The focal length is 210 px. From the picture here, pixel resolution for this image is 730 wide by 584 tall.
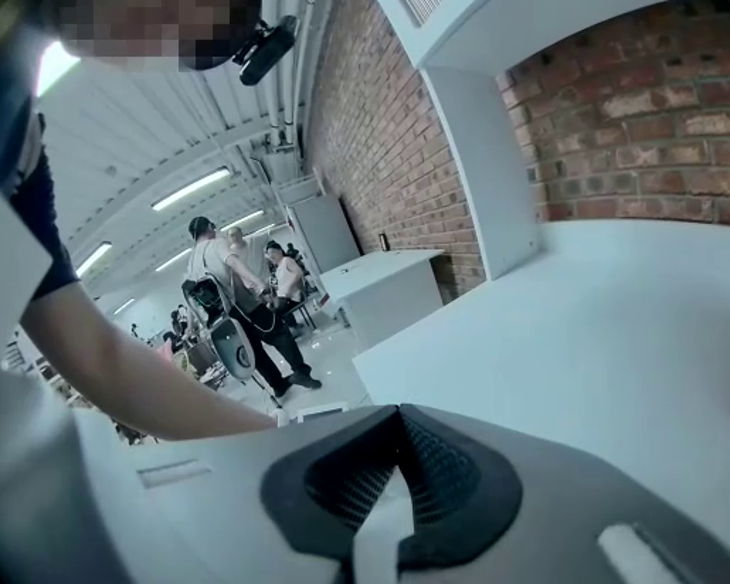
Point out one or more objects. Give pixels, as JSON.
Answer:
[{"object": "brick wall", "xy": [681, 126]}]

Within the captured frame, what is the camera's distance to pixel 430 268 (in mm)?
1027

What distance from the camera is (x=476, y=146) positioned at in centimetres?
37.4

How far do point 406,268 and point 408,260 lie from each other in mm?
132

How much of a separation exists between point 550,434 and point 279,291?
9.461 feet

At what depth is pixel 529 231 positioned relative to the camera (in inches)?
17.95

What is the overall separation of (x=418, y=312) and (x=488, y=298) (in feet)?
2.19

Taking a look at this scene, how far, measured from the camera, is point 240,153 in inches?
108.20

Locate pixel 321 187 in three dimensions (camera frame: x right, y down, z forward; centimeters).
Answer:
(-64.0, -145.1, 287.0)

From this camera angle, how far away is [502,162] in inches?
15.67

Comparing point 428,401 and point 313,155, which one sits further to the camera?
point 313,155

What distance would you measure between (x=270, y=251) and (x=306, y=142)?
5.209 ft

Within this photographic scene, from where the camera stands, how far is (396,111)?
86.2 cm

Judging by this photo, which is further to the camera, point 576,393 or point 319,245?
point 319,245

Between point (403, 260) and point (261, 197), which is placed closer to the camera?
point (403, 260)

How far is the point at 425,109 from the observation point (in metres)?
0.70

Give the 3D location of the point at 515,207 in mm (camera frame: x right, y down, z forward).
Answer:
(361, -214, 430)

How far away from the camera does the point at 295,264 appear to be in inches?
110.60
